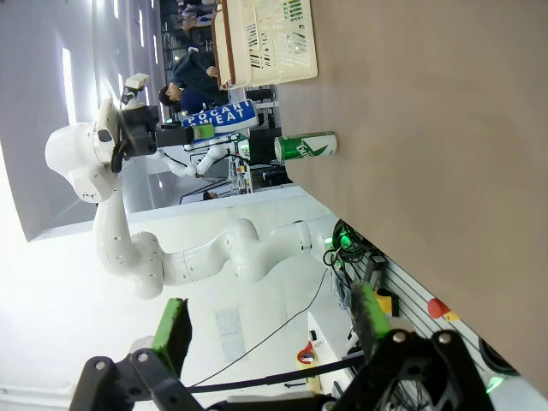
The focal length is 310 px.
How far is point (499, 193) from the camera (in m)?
0.270
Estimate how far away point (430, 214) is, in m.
0.399
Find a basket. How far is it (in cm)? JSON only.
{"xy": [263, 38], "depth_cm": 61.6}
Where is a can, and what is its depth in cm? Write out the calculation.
Position in the image: (314, 145)
Edges: (274, 149), (337, 141)
Apparent span = sqrt((337 - 274)**2 + (149 - 141)**2) = 64 px
Actual span ~ 13.7 cm
Depth = focal length * actual span / apparent span = 310 * 13.7 / 64 = 66.4 cm
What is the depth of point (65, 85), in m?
2.426
